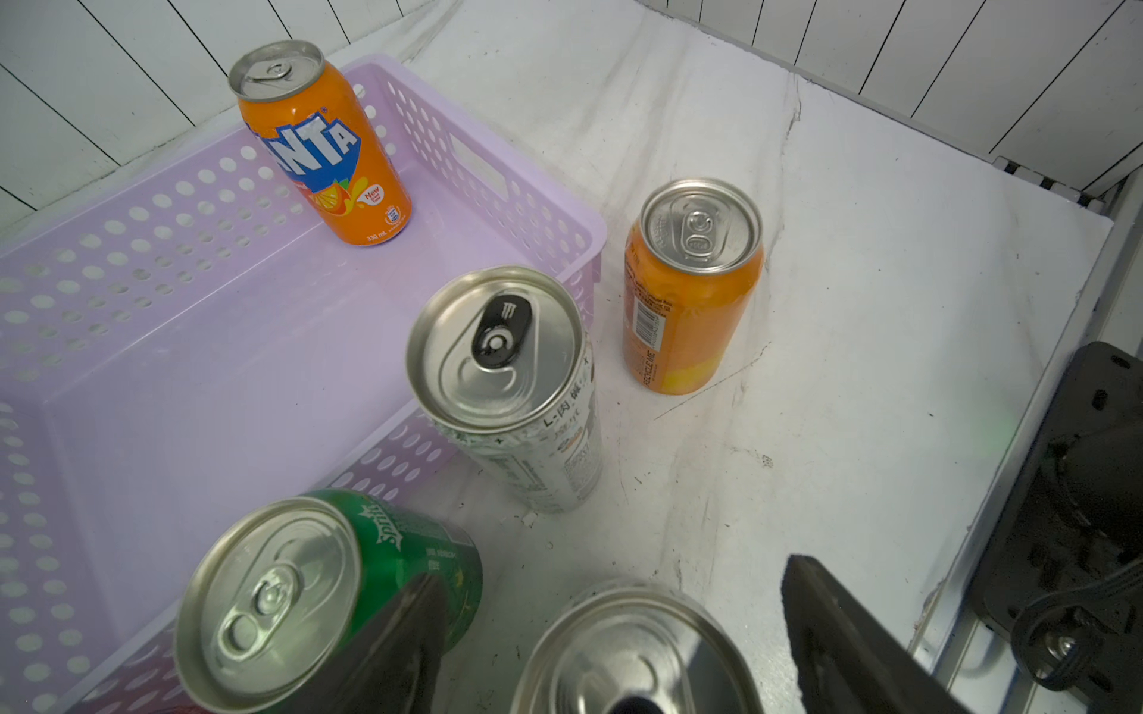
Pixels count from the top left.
- Does the orange can seen at (299,107) surpass 3.7 cm in width? Write 1 for yes and 0 for no.
- 1
- What's nearer the camera in this picture, the orange can seen at (299,107) or the green can seen at (311,563)?
- the green can
